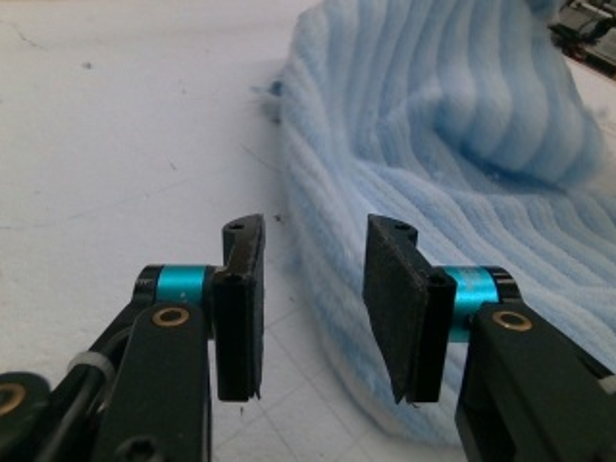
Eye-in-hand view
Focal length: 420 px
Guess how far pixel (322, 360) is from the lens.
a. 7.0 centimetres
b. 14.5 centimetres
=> b.
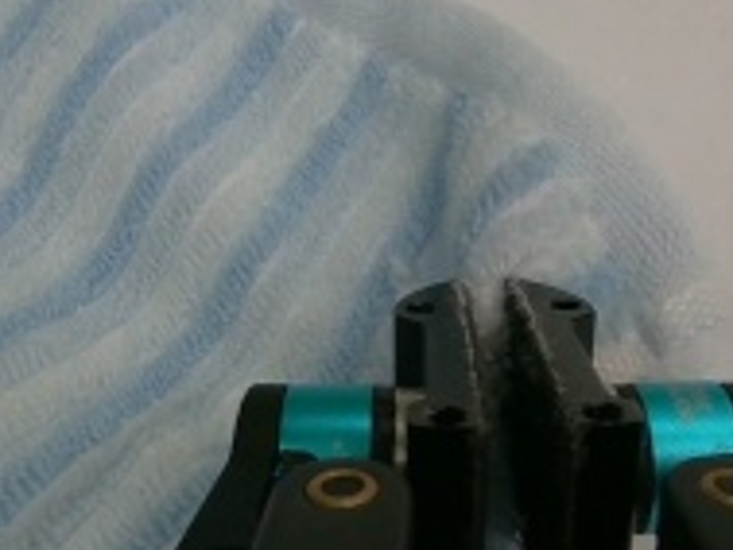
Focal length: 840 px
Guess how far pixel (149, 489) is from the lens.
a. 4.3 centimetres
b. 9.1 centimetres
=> b.
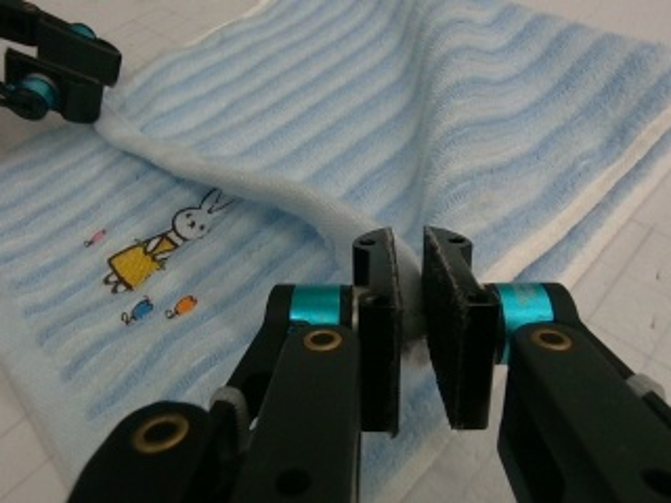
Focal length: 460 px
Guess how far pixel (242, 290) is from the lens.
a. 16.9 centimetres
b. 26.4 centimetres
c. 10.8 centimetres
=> a.
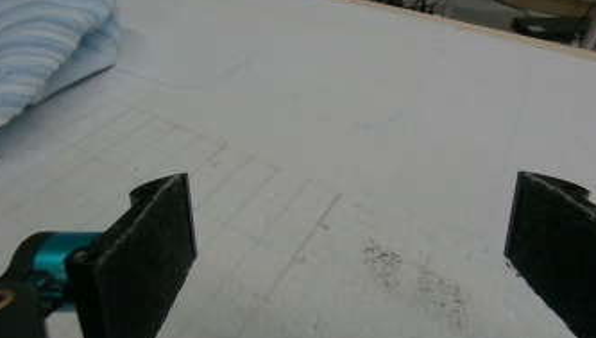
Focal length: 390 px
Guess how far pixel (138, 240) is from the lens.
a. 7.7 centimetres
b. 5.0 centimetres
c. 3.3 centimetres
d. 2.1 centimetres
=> a.
